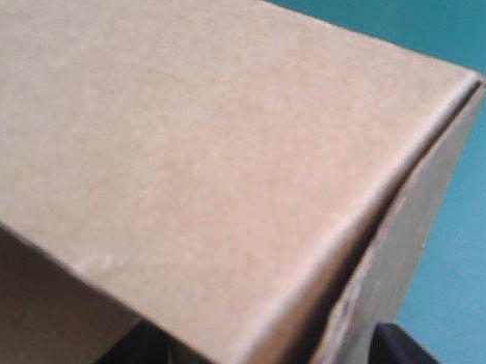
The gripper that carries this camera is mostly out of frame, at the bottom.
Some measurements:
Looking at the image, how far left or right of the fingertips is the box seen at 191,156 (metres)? Close to 0.015 m left.
